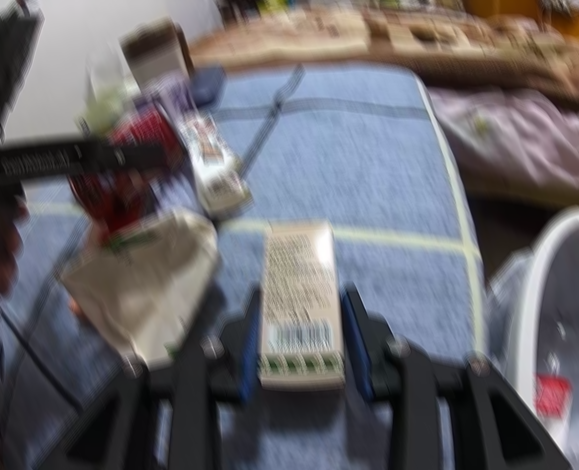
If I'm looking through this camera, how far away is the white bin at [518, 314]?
Looks like 9.7 centimeters.
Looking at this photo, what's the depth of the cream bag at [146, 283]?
Looks like 13.3 centimeters.
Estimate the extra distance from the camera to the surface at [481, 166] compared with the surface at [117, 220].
I'd say 19.9 centimeters.
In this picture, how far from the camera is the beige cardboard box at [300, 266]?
Depth: 10.9 centimeters.
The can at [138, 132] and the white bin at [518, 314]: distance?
Just about 24.5 centimeters.
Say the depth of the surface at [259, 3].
Depth: 172.3 centimeters.
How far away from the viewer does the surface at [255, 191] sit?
The surface at [255, 191] sits about 18.9 centimeters away.
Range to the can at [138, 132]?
15.1 centimeters or so.
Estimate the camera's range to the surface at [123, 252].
The camera is 12.3 centimeters from the surface at [123, 252].
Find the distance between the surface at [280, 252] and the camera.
Roughly 11.5 centimeters from the viewpoint.
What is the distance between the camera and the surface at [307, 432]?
It's 9.4 centimeters away.
